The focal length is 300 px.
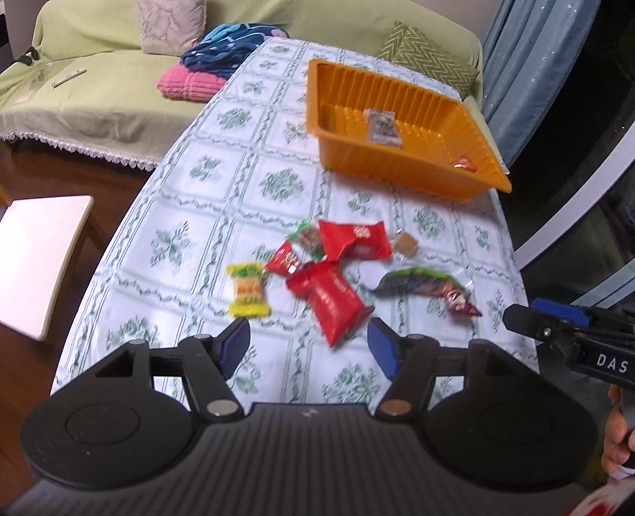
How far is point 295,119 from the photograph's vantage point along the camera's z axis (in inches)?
15.16

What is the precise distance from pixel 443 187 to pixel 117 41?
1860 mm

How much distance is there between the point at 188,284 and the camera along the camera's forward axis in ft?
0.773

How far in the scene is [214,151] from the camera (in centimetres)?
32.2

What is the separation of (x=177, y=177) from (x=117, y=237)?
95 millimetres

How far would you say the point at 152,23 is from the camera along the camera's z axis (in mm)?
944

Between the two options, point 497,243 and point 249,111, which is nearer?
point 497,243

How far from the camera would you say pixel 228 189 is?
29.6cm

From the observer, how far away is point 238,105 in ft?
1.236

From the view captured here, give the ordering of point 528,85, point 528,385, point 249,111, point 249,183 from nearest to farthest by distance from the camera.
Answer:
point 528,385, point 249,183, point 249,111, point 528,85

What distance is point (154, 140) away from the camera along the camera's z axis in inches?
39.98

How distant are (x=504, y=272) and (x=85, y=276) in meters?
1.283

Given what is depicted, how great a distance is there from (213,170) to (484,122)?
1.117 metres

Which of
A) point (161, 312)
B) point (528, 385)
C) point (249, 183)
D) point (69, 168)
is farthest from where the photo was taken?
point (69, 168)

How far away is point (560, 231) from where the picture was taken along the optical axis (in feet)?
2.540

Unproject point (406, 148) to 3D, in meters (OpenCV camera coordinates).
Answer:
(0.144, -0.153, 0.407)

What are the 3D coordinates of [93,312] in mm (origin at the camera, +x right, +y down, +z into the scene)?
(-178, 51, 192)

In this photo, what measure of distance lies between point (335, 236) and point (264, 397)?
0.150 meters

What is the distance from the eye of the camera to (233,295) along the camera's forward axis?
0.759ft

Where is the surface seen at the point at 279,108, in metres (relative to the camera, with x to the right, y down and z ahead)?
(-0.043, -0.207, 0.393)

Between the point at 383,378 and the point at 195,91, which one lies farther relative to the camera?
the point at 195,91

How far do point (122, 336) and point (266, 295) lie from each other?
12.8 cm

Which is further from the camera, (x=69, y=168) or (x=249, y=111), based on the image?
(x=69, y=168)
